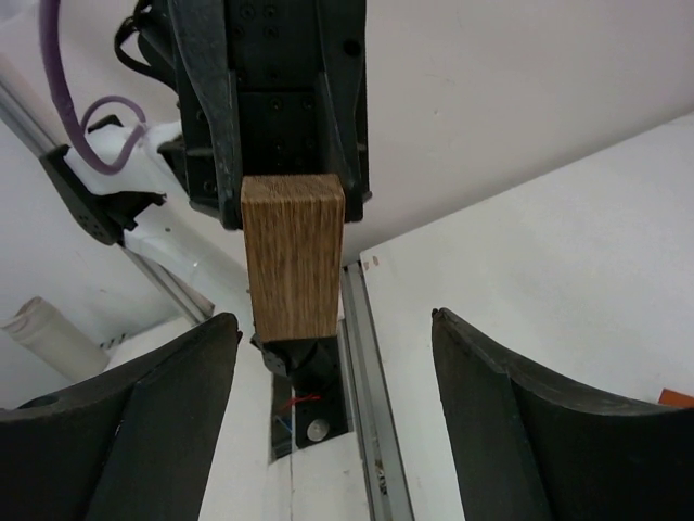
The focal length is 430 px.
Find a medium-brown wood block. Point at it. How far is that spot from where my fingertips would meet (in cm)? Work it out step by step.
Where the fingertips would meet: pixel (334, 319), depth: about 14.9 cm
Medium-brown wood block: pixel (293, 214), depth: about 12.7 cm
Forward = object depth - fingertip depth = 12.7 - 14.9 = -2.2 cm
Right of the fingertips: about -1.1 cm
Down from the fingertips: about -3.4 cm
Total distance = sqrt(forward^2 + right^2 + down^2) = sqrt((-2.2)^2 + (-1.1)^2 + (-3.4)^2) = 4.2 cm
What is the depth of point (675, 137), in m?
0.678
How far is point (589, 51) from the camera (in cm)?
66.4
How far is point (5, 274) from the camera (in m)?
0.841
